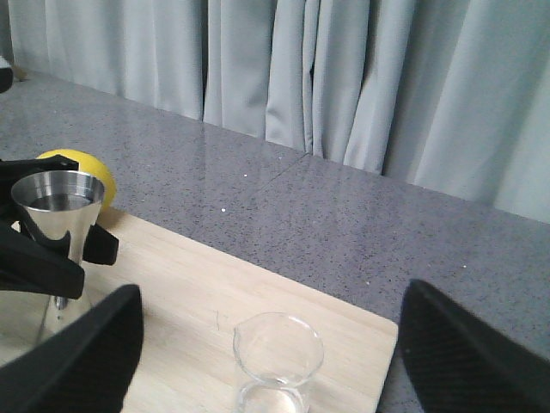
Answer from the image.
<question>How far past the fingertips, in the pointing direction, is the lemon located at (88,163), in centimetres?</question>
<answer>27.3 cm.</answer>
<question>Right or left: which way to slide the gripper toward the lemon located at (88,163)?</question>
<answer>Left.</answer>
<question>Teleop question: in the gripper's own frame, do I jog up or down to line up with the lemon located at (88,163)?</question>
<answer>Down.</answer>
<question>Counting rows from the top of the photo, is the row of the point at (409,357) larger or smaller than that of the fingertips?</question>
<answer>Larger.</answer>
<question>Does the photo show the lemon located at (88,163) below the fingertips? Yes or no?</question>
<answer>No.</answer>
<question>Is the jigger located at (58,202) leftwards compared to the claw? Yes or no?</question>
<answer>Yes.</answer>
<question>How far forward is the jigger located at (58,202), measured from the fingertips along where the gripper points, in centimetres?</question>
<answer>13.6 cm.</answer>
